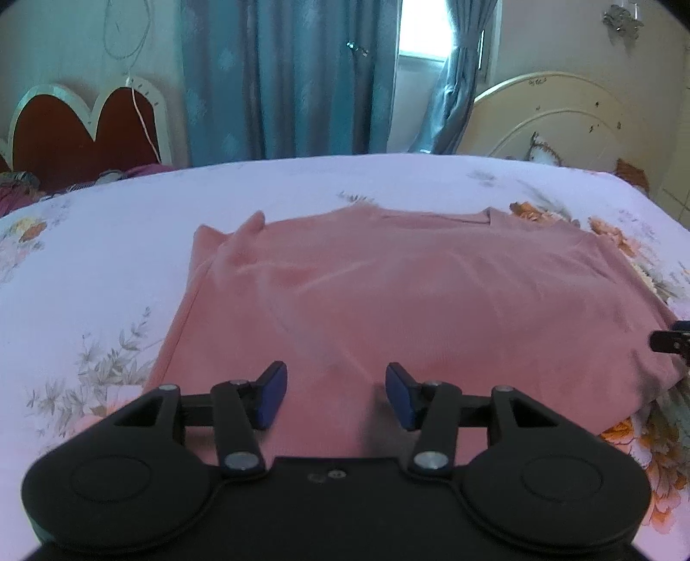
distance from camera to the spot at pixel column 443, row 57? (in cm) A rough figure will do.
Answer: ~110 cm
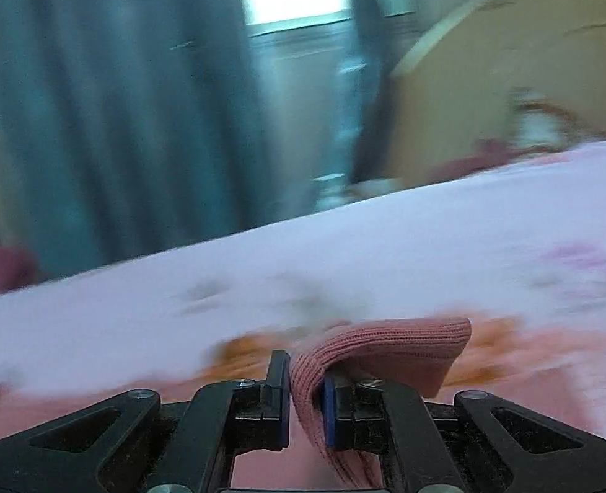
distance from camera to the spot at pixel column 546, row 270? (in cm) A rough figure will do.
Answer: ~39 cm
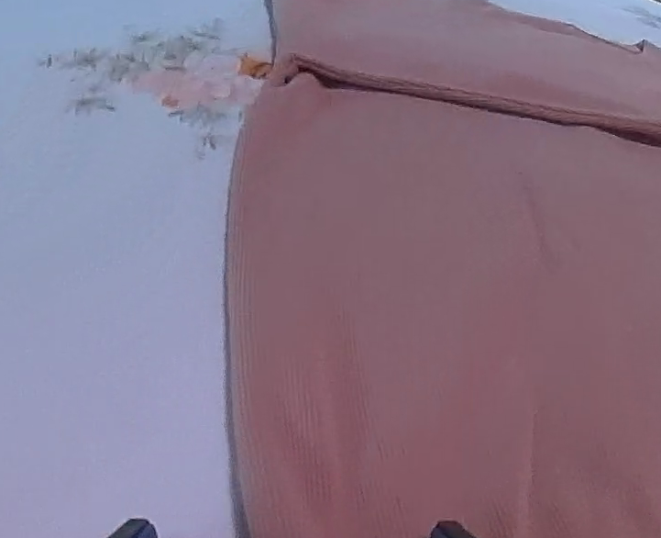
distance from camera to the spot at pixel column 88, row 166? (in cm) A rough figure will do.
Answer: ~28 cm
